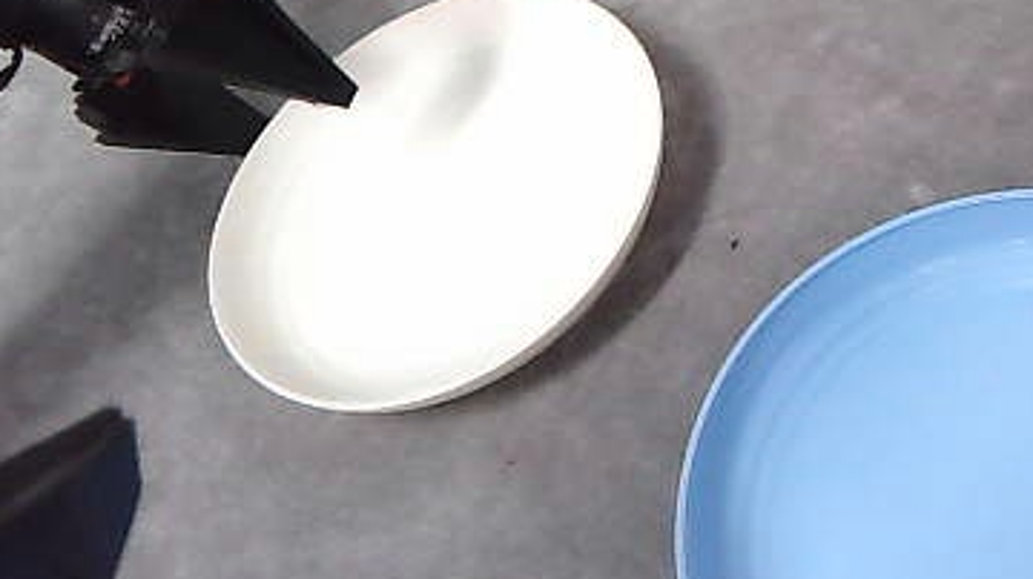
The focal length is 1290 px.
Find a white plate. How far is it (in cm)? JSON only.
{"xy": [411, 239], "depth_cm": 51.8}
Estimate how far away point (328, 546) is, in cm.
45.4
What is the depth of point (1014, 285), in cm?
40.3
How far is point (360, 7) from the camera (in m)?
0.634
